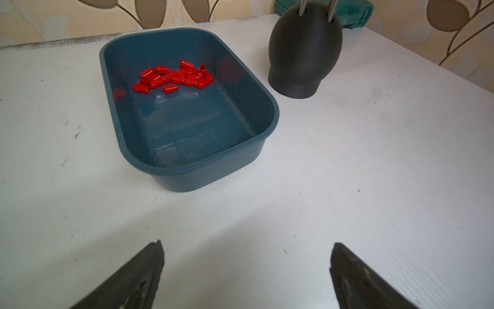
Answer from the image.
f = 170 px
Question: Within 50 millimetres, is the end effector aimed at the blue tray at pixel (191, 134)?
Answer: No.

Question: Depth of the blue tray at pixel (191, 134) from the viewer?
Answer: 244 millimetres.

